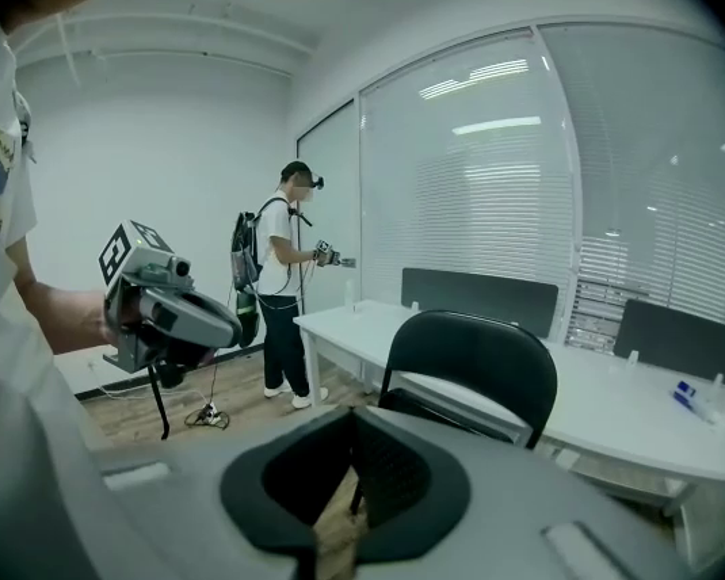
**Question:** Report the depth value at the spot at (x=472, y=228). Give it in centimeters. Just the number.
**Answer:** 94.8

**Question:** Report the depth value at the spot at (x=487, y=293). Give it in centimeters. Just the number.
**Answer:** 89.8

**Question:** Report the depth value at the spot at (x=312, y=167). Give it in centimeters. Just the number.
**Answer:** 183.3

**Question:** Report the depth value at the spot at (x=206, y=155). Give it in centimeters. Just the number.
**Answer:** 148.4

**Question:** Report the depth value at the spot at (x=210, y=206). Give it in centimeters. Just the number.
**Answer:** 160.2

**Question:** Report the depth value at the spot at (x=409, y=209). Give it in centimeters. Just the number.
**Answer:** 118.7

